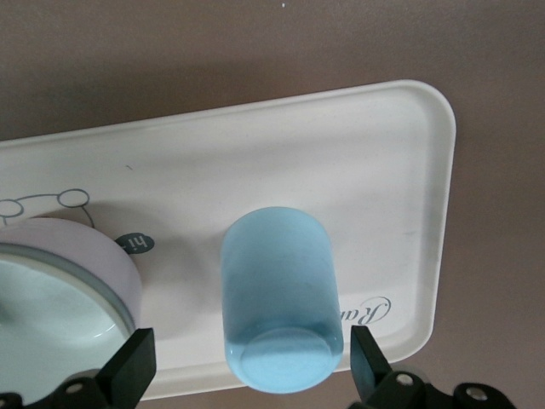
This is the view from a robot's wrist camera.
I'd like to know the width of the cup. Round it. Spell it out.
=> Two inches
What's the span of the cup along its longest direction? Round it. Spell it out.
=> Four inches
Of the pale bowl and the cup, which lies nearer to the camera?
=> The cup
